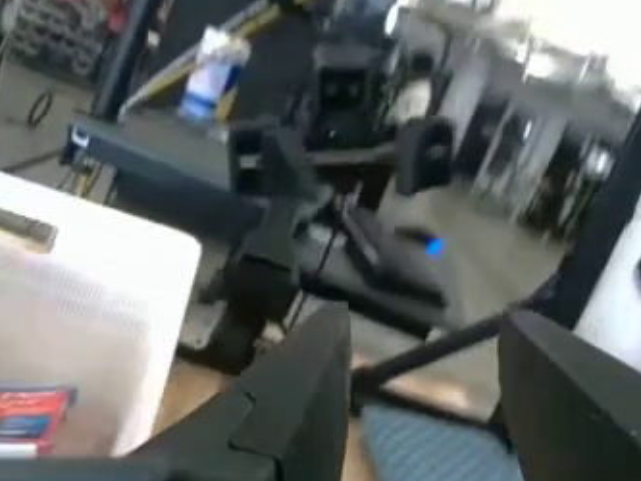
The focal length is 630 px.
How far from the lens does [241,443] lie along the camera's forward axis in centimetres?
6.2

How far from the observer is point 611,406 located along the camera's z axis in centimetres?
6.7

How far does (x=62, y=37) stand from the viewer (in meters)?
4.496

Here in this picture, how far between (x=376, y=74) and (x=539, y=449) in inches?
18.13

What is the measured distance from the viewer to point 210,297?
30.83 inches

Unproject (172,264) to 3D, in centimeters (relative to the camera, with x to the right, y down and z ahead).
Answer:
(-11.7, 1.9, 50.9)

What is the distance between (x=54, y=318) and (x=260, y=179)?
0.652 feet

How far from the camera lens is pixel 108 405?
0.542 metres

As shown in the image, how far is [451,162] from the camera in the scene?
1.692ft

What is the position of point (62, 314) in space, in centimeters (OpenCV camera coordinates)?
(-20.5, 5.9, 51.7)

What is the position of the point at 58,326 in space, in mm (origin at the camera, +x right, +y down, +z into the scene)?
(-209, 69, 520)

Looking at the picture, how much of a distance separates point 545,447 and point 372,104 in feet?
1.493

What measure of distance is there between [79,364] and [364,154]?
0.955 feet

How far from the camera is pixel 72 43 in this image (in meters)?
4.497

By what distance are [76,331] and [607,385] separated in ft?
1.669

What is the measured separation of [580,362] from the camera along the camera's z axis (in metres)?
0.079

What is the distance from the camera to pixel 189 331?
0.775 metres

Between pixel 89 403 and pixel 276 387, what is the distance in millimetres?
516
